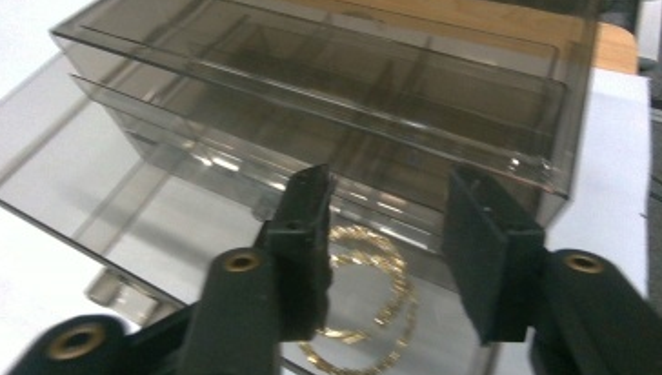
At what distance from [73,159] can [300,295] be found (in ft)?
0.919

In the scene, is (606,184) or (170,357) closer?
(170,357)

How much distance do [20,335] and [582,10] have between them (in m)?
0.337

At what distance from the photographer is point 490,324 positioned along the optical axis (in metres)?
0.076

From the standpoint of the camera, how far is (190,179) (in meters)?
0.269

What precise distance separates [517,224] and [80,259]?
25.4cm

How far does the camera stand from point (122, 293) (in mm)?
134

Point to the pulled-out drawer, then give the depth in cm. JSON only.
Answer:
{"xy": [80, 173], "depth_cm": 28.0}

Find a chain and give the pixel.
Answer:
(364, 303)

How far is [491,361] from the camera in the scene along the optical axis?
19.1 centimetres

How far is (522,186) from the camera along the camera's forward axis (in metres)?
0.127

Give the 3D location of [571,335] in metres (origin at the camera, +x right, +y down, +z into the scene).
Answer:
(0.035, 0.022, 0.057)

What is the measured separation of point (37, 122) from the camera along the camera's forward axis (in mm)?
198

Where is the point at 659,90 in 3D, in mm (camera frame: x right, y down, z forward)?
(904, -268, 1033)

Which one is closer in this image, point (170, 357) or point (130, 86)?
point (170, 357)

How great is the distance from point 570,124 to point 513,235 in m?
0.090

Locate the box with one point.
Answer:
(346,60)

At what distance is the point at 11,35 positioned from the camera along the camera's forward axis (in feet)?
1.259

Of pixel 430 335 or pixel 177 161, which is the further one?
pixel 177 161

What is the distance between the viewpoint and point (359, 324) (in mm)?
206
